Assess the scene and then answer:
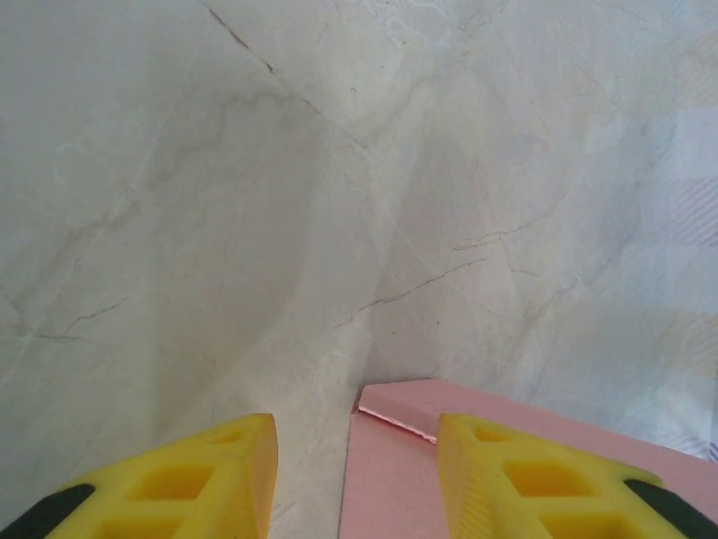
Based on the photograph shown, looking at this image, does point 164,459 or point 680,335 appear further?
point 680,335

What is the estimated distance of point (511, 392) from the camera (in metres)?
0.183

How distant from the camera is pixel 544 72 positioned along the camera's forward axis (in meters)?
0.182

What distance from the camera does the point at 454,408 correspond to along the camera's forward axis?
11.3 centimetres

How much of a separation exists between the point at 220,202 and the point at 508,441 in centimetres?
7.2

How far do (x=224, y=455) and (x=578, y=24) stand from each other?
22.8cm

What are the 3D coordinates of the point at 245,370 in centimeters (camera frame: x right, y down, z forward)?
(-2.4, 2.2, 10.0)

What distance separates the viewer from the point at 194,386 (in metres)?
0.092

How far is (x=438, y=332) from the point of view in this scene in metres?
0.146

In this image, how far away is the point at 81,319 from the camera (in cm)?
7.7

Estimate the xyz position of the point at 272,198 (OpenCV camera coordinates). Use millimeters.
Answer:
(-18, -17, 101)

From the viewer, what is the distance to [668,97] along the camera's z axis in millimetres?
301

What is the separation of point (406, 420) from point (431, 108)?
0.092 meters

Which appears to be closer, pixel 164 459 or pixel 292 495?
pixel 164 459

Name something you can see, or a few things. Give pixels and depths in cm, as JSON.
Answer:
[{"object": "box", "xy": [393, 477], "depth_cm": 11.3}]

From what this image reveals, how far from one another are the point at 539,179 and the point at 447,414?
0.437 feet

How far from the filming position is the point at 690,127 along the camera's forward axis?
348 millimetres

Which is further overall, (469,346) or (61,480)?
(469,346)
